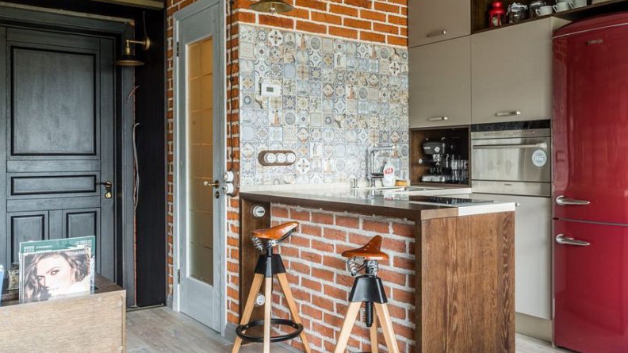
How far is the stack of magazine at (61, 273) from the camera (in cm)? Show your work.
Edge pixels: (19, 268), (94, 268)
Real size ≈ 23.8 cm
Size in the image = 94 - 19 = 75 px
Focal length ≈ 580 px
Depth = focal length × real size / size in the image = 580 × 23.8 / 75 = 184.1 cm
